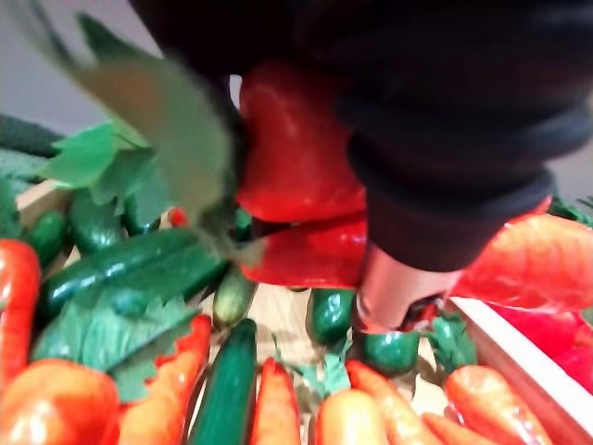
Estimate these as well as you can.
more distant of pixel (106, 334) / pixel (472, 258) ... Pixel (106, 334)
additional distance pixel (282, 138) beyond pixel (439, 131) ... 27 mm
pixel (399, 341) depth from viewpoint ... 216 mm
